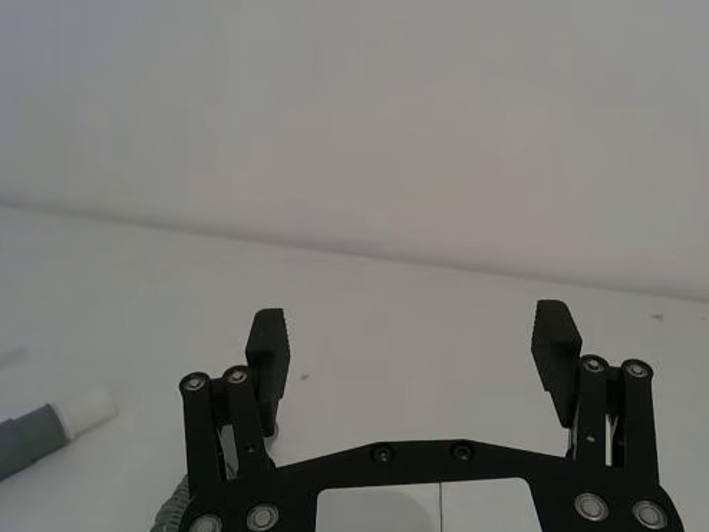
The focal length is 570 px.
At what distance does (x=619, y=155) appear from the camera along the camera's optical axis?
42.5cm

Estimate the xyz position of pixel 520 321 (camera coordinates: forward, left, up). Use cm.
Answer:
(44.3, -13.3, -4.5)

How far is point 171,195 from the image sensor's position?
1.849ft

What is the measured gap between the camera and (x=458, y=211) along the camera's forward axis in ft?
1.603

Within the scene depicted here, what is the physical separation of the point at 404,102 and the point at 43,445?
0.339 m

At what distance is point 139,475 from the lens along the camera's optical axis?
0.976 feet

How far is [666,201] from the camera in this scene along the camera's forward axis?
0.433 metres

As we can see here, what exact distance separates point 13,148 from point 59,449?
38.6 centimetres

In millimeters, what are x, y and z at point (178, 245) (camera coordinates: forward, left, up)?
(514, 156, 18)

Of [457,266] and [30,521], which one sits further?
[457,266]

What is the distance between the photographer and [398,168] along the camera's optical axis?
48.4 centimetres

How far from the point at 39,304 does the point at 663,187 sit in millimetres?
485

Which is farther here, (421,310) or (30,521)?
(421,310)

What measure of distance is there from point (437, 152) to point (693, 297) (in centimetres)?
25.6

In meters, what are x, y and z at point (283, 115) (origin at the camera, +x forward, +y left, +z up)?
(0.489, 0.060, 0.130)

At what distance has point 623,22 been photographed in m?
0.375

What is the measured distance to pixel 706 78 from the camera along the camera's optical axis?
0.377 m

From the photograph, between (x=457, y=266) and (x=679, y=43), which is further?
(x=457, y=266)

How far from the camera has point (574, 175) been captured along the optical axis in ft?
1.456

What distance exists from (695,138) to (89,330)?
0.461 m

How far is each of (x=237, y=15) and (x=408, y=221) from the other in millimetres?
221
